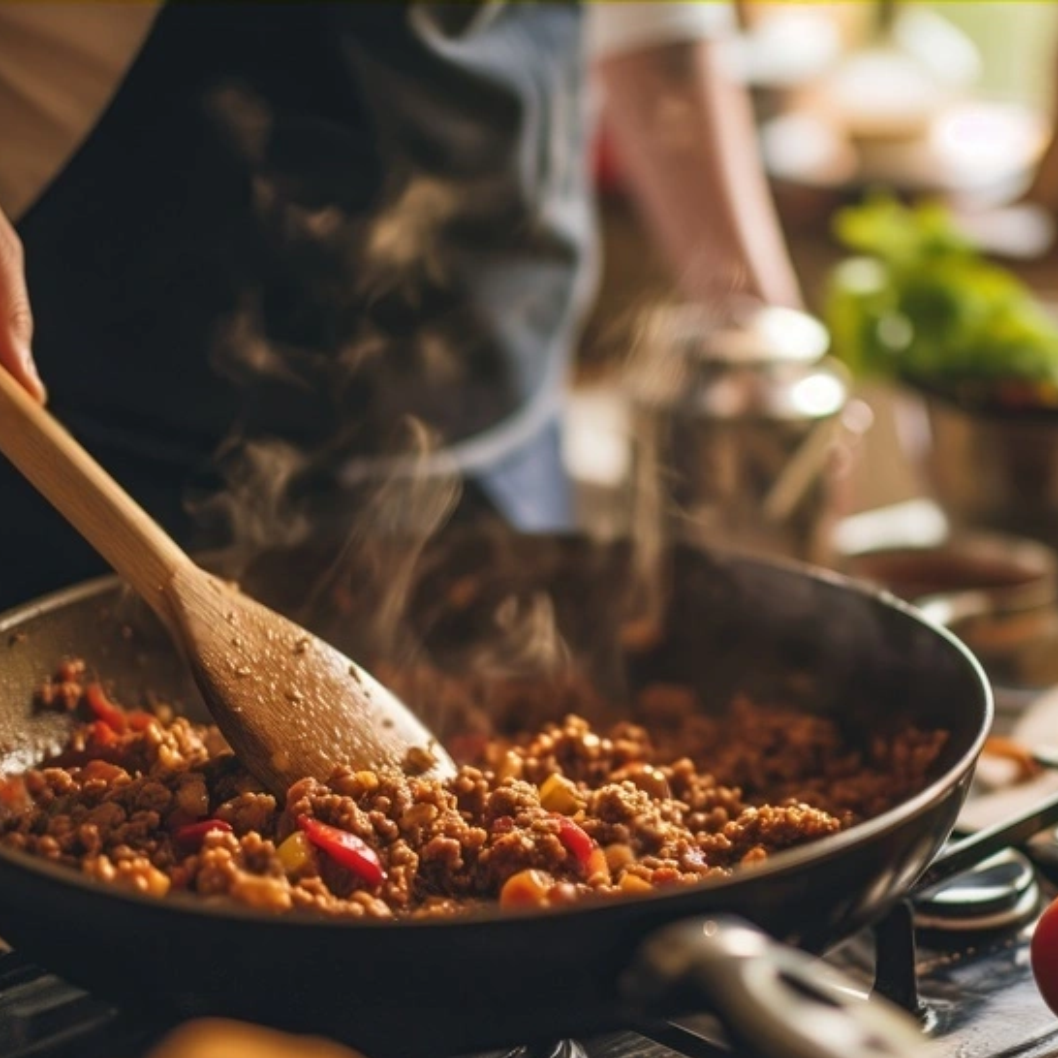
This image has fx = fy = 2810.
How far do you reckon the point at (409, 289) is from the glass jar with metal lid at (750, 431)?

About 20cm

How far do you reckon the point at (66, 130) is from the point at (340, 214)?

About 14cm

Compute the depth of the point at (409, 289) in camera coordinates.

About 142cm

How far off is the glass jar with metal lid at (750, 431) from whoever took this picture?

About 150cm

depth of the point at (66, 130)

About 132cm

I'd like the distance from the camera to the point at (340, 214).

About 139cm

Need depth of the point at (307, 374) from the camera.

About 140cm

